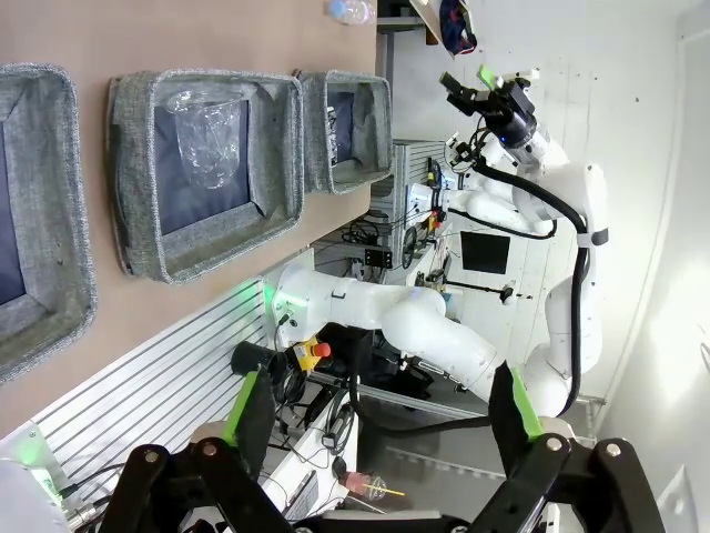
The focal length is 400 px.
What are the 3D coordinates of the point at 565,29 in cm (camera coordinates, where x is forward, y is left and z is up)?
(266.2, -173.8, 206.7)

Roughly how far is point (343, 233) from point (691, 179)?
2.749 meters

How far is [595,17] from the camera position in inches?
98.81

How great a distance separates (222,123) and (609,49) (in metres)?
3.511

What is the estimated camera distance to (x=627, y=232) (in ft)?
9.750

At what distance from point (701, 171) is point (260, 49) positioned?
10.405 feet

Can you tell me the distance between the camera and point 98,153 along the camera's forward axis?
343mm

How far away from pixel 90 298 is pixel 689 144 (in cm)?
372.0

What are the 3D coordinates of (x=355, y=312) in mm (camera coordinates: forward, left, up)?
(911, 11, -90)

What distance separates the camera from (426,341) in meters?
0.819

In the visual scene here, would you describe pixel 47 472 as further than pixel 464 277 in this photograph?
No

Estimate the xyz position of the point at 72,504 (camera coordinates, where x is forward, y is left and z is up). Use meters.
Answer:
(0.436, 0.452, -0.363)

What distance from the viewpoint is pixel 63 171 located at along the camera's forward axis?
252 millimetres

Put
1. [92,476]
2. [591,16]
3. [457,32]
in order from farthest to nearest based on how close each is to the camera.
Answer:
1. [591,16]
2. [457,32]
3. [92,476]

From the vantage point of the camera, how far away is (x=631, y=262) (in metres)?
3.020

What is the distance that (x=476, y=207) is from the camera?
6.272 ft

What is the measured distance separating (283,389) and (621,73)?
348.4 centimetres

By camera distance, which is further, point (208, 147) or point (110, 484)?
point (110, 484)

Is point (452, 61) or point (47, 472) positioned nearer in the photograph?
point (47, 472)

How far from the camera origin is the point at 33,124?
0.813ft

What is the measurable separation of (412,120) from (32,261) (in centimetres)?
353.5

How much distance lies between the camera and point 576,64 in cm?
273.1

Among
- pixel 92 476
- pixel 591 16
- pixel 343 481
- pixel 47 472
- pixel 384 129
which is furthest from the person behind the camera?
pixel 591 16
